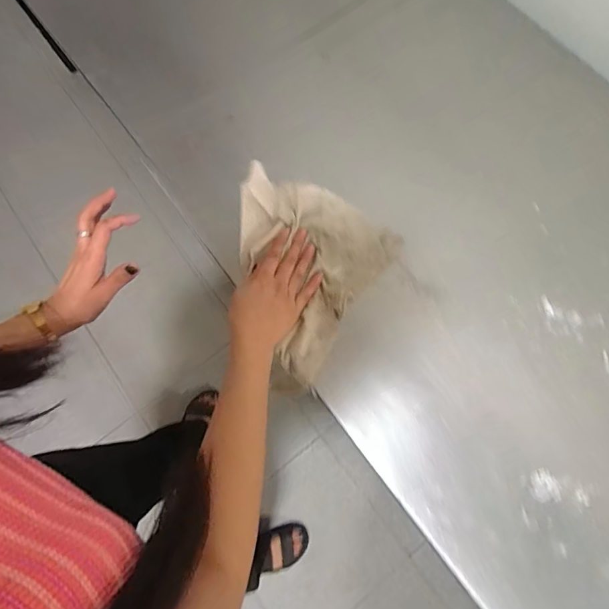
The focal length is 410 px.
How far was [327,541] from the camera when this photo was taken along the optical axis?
1228mm

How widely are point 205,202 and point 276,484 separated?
2.860ft

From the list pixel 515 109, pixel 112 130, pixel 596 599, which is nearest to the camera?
pixel 596 599

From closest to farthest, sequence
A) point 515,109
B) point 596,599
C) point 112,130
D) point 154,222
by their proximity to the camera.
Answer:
point 596,599 < point 515,109 < point 154,222 < point 112,130

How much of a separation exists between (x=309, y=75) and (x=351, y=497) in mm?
1124

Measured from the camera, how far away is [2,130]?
5.831ft

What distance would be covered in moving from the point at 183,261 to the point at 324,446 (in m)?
0.716

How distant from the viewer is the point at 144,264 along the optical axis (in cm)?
128.7

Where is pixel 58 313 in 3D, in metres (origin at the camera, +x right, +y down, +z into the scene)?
(-0.264, 0.008, 0.441)

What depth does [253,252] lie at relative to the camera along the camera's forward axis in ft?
1.715

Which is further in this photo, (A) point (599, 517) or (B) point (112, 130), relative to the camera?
(B) point (112, 130)

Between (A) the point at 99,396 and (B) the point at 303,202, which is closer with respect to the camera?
(B) the point at 303,202

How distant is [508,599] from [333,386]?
0.277 metres

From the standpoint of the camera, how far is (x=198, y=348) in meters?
1.331

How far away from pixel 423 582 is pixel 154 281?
117.0 cm

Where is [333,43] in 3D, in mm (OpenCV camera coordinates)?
(43, -402, 614)

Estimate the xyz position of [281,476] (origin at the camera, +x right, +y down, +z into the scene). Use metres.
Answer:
(-0.071, 0.501, 1.233)

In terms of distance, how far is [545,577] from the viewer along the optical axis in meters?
0.445

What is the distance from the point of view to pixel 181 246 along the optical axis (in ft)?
4.190

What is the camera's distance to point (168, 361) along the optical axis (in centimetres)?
132.7

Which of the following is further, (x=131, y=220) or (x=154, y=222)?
(x=154, y=222)

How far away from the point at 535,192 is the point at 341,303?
313mm

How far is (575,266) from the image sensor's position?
515 mm
